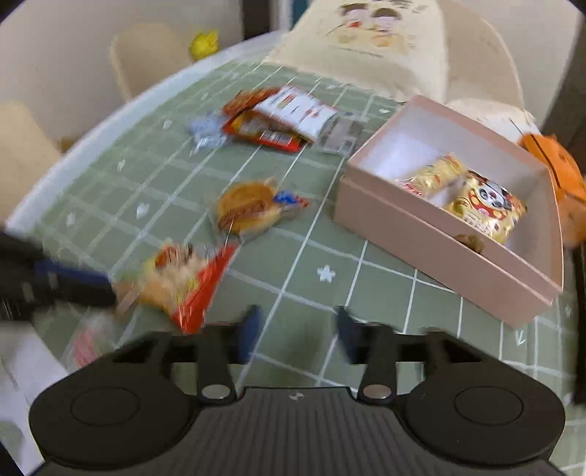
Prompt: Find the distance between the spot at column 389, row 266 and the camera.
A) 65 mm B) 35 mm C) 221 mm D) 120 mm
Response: C

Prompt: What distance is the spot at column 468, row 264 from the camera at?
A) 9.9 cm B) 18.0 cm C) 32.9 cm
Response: B

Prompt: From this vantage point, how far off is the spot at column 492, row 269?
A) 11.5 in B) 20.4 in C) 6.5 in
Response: C

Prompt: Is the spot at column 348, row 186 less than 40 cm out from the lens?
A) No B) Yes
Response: B

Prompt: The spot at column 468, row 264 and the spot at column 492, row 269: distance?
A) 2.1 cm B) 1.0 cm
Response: A

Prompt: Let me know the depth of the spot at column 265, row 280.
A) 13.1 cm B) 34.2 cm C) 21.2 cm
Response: C

